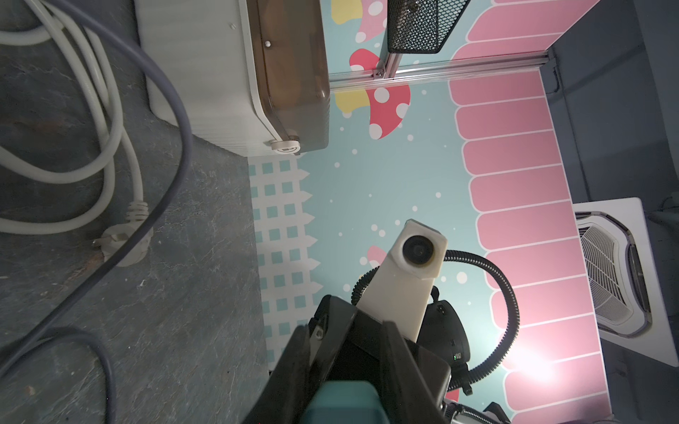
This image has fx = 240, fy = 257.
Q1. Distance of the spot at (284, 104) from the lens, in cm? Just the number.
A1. 29.0

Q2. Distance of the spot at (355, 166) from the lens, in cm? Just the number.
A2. 68.8

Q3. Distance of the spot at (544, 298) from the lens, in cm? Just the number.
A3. 67.0

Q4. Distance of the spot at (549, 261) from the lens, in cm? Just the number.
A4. 67.9

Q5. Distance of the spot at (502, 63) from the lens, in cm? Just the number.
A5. 71.9

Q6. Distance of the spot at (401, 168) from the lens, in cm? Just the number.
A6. 69.2

